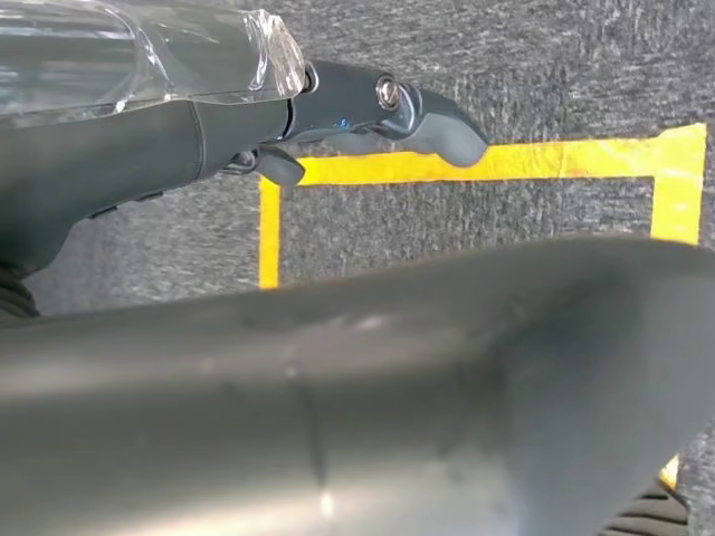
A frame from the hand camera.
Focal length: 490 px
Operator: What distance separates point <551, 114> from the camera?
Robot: It's about 19.7 inches away.
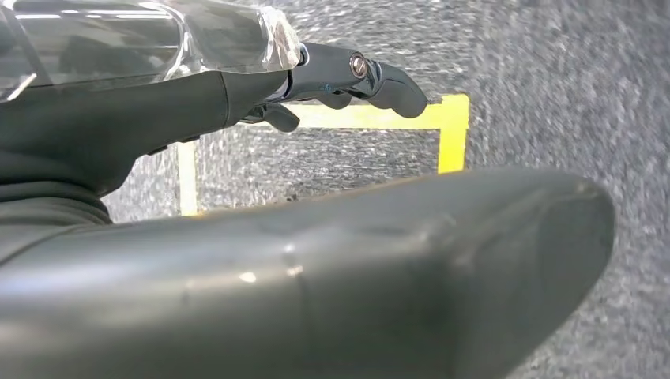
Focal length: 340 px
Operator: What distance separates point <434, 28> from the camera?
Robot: It's about 20.3 inches away.
